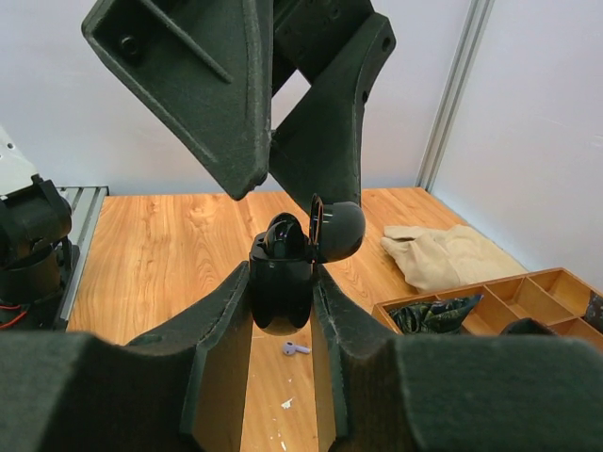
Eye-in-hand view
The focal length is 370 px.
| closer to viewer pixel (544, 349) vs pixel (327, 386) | Pixel (544, 349) |
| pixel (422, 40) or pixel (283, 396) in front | Pixel (283, 396) |
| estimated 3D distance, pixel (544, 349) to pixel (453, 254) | 62.3 cm |
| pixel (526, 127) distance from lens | 65.8 cm |
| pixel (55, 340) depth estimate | 3.4 cm |
